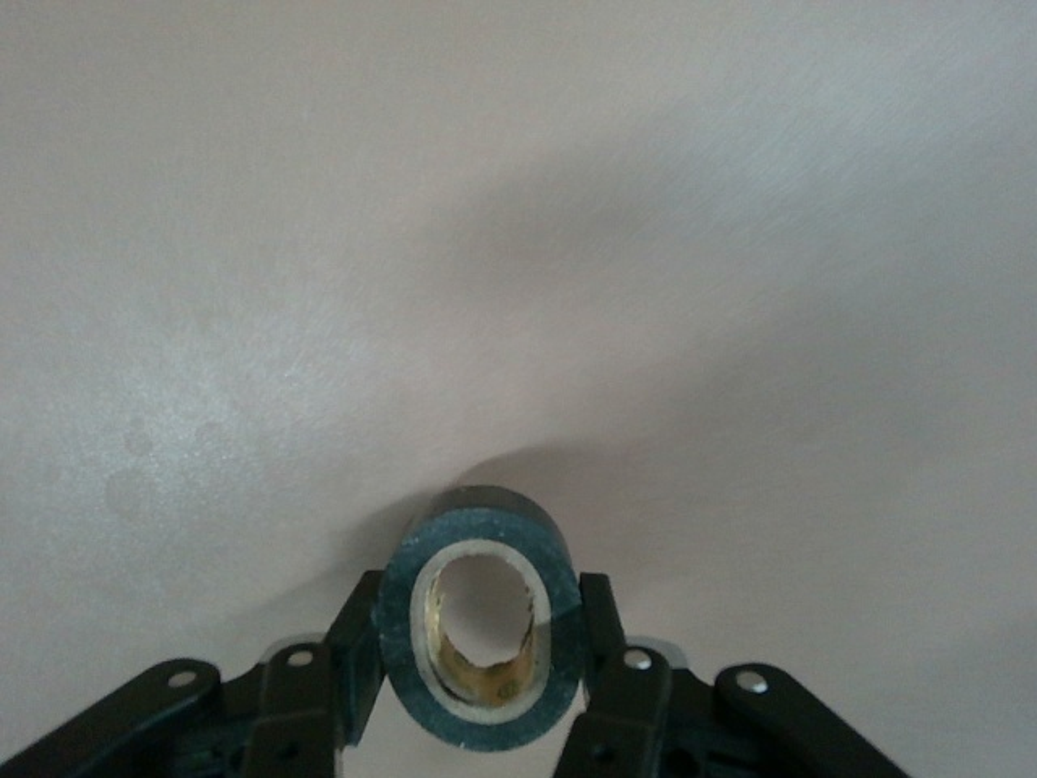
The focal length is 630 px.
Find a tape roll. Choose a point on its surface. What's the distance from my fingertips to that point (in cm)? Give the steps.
Where the fingertips would meet: at (484, 633), depth: about 16.4 cm
Tape roll: at (480, 709), depth: about 13.8 cm
Ahead = object depth - fingertip depth = 13.8 - 16.4 = -2.6 cm
Right of the fingertips: about 0.1 cm
Down from the fingertips: about 0.7 cm
Straight-line distance = sqrt(ahead^2 + right^2 + down^2) = sqrt((-2.6)^2 + 0.1^2 + 0.7^2) = 2.7 cm
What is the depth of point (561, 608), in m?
0.137
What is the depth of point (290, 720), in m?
0.091
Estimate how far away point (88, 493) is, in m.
0.169
